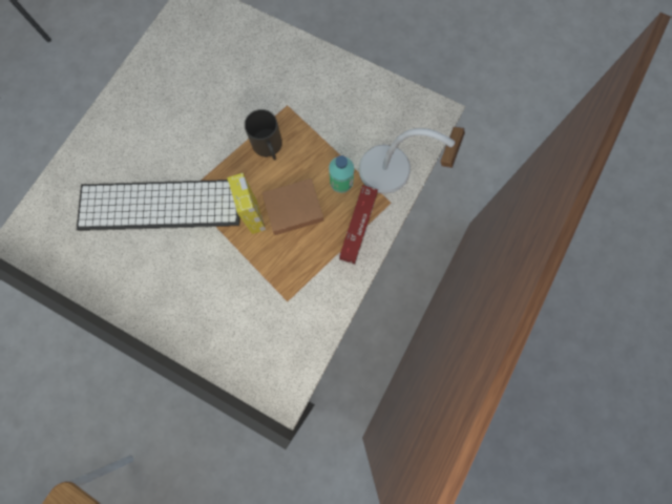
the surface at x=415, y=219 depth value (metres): 2.07
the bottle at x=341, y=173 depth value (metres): 1.16
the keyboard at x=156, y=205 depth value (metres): 1.24
